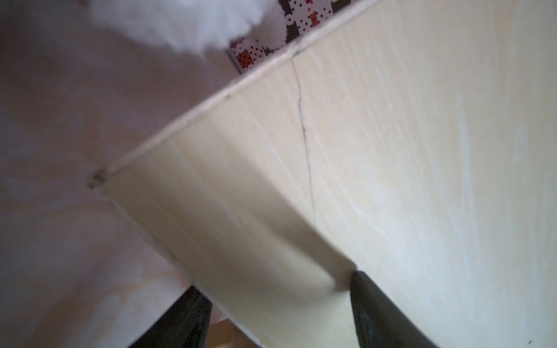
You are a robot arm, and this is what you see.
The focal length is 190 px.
<question>Is the spot at pixel (379,166) nearer the camera than the spot at pixel (353,323), or is it the reverse?</question>
<answer>spot at pixel (379,166)</answer>
<question>Quick sanity check: the spot at pixel (441,238) more than 4.3 centimeters out from the camera?</question>
<answer>yes</answer>
<question>From where the camera stands, is the spot at pixel (67,198) or the spot at pixel (507,304) closer?</question>
<answer>spot at pixel (67,198)</answer>
<question>How far would I have to move to get from the spot at pixel (379,166) to the spot at pixel (441,238) in a straight line in centimeters? Just the number.</question>
<answer>5.1</answer>
<question>If you measured straight from the spot at pixel (507,304) to the spot at pixel (67,198) with a ruler, what would you get in centimeters? Just the number.</question>
<answer>24.2</answer>
<question>depth of the spot at pixel (417,273) relative to the spot at pixel (292,79), how much more
(in centimeters) Just the number.</question>
<answer>3.8</answer>
<question>Based on this photo, what's the distance between the spot at pixel (292,79) and the spot at pixel (417,273) in centimeters? Just the number.</question>
<answer>10.3</answer>
